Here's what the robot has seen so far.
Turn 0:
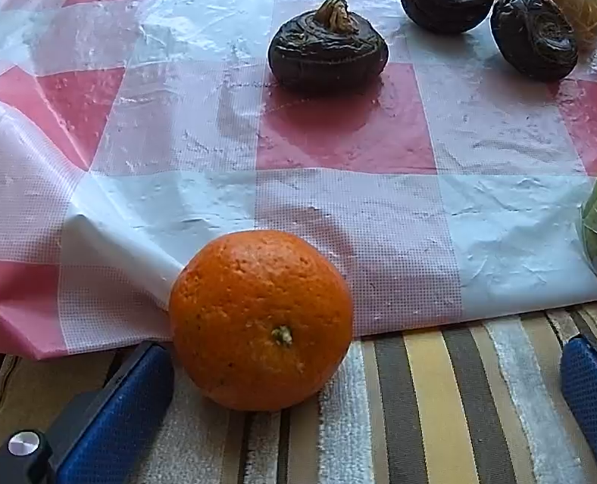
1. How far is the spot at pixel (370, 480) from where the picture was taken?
Approximately 9 cm
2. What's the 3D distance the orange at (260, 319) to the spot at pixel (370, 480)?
Approximately 4 cm
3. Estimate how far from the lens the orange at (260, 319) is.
Approximately 9 cm
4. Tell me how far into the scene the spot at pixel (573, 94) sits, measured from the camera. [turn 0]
Approximately 16 cm
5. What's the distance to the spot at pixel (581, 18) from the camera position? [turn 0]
Approximately 17 cm
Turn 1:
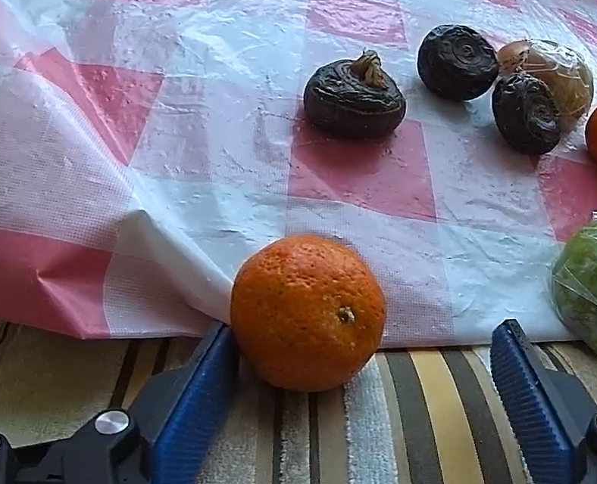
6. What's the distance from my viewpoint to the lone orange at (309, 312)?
Approximately 11 cm
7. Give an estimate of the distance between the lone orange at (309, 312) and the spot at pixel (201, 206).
Approximately 6 cm
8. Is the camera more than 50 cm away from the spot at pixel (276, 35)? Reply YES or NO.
NO
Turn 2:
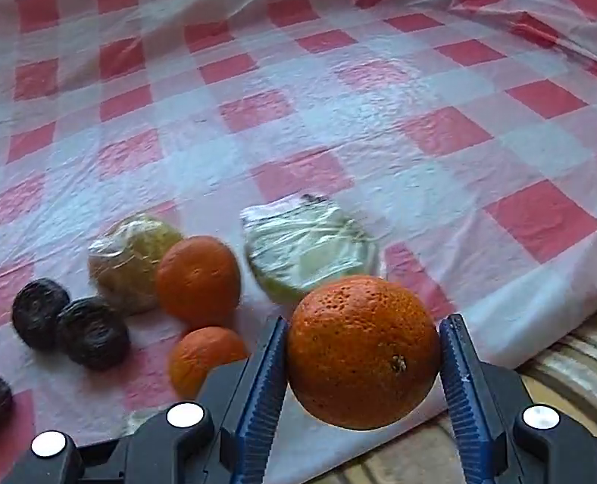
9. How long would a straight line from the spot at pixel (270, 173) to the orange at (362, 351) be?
Approximately 23 cm
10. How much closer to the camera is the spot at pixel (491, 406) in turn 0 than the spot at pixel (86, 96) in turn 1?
6 cm
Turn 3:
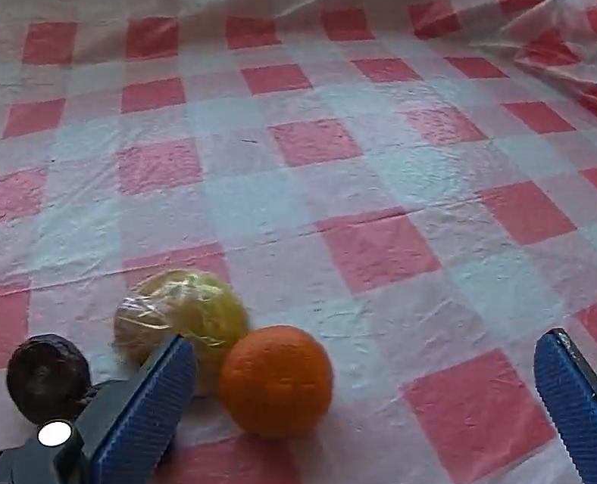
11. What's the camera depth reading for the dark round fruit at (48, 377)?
Approximately 17 cm
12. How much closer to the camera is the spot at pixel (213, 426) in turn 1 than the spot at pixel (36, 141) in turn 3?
23 cm
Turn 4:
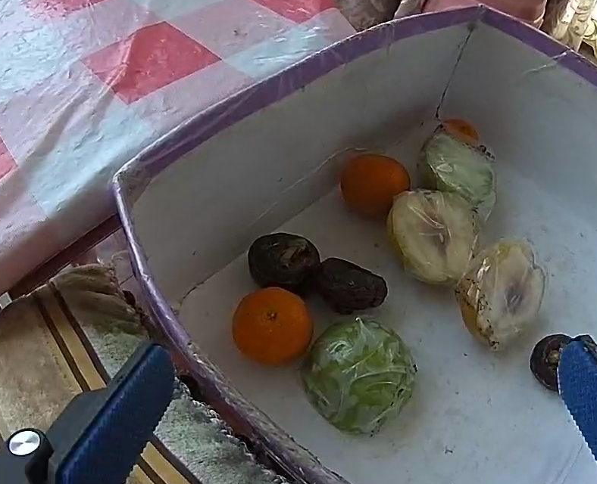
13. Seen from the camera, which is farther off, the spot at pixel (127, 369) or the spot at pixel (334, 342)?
The spot at pixel (334, 342)
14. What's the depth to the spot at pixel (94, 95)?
Approximately 20 cm
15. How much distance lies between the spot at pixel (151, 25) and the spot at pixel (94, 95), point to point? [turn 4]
Approximately 7 cm
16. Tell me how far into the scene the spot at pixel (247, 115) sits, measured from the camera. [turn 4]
Approximately 21 cm
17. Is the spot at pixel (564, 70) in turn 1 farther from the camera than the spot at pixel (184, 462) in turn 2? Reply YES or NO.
YES
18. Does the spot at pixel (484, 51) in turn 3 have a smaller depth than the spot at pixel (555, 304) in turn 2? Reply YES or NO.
NO
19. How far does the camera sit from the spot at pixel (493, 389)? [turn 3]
Approximately 20 cm
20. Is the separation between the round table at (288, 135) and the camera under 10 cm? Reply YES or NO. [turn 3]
NO
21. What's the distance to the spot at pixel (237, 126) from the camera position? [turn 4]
Approximately 21 cm
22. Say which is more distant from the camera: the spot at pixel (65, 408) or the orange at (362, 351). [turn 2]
The spot at pixel (65, 408)
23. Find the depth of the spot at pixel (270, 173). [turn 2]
Approximately 32 cm
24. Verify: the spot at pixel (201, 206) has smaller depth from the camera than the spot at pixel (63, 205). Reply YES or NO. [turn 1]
NO
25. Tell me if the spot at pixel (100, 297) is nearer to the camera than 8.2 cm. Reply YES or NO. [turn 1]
NO
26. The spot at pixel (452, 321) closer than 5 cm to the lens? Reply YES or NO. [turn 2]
NO
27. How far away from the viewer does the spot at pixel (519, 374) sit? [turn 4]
Approximately 25 cm
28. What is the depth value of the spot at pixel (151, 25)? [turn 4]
Approximately 24 cm
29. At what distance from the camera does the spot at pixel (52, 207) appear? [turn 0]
Approximately 11 cm
